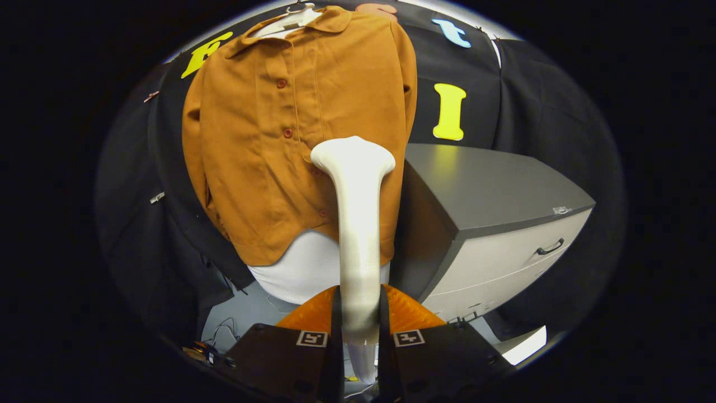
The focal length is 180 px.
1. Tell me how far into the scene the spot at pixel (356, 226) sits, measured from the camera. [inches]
5
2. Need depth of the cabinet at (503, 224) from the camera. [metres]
0.14
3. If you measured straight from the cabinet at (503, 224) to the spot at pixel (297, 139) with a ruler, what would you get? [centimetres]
29
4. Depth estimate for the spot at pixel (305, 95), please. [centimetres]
21
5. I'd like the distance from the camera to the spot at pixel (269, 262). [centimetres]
34
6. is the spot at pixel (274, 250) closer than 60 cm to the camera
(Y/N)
Y
